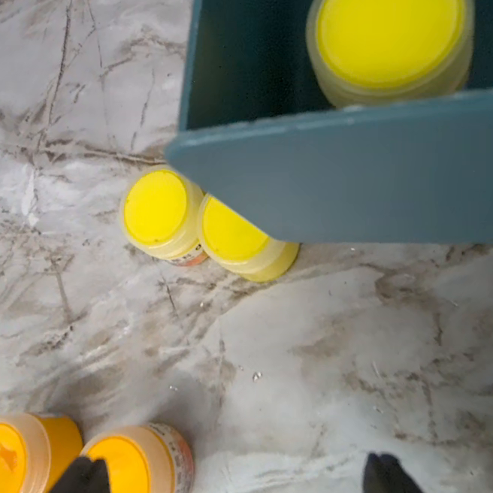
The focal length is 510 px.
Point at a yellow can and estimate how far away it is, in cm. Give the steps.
Position in the image: (393, 9)
Edges: (307, 37), (473, 11)
Apparent size = sqrt((473 - 307)^2 + (37 - 11)^2) = 168 px
Physical size: about 3.3 cm
Distance from the camera = focal length * physical size / apparent size = 510 * 3.3 / 168 = 10.0 cm
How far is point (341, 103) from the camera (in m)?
0.109
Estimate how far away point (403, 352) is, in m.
0.186
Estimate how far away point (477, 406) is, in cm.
17.3
